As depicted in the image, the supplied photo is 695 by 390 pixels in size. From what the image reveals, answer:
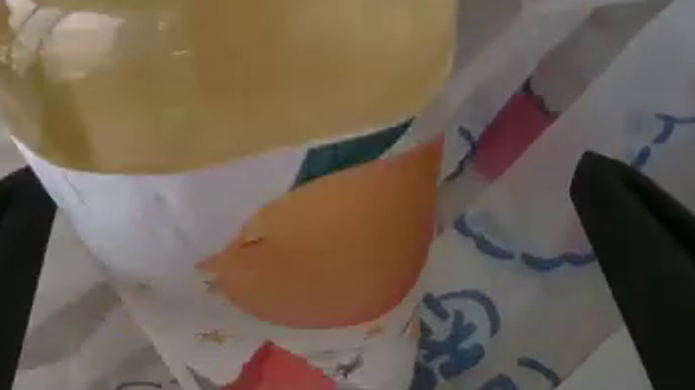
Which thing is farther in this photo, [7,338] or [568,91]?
[568,91]

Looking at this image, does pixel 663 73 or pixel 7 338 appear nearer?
pixel 7 338

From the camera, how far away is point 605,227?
0.116 m

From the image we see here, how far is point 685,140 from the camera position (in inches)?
8.47

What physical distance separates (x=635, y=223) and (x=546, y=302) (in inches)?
3.76

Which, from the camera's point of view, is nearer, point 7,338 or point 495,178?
point 7,338

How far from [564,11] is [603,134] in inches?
1.89

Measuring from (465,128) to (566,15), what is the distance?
0.055m

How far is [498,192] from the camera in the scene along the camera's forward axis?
214 mm

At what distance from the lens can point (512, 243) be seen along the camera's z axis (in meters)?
0.206

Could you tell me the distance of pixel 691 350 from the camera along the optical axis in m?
0.093

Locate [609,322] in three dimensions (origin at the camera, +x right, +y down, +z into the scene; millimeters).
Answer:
(71, 35, 192)

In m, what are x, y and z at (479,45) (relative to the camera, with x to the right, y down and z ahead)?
(0.044, -0.050, 0.232)

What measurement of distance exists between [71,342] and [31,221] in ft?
0.322

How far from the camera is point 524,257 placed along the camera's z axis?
0.203m

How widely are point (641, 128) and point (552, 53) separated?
38mm

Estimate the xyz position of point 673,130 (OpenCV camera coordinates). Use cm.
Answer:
(9.8, -2.0, 21.7)

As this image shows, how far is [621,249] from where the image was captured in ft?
0.363

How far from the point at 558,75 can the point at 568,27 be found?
1.9 centimetres

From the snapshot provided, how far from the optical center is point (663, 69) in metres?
0.226

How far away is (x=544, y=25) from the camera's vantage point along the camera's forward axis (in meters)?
0.236
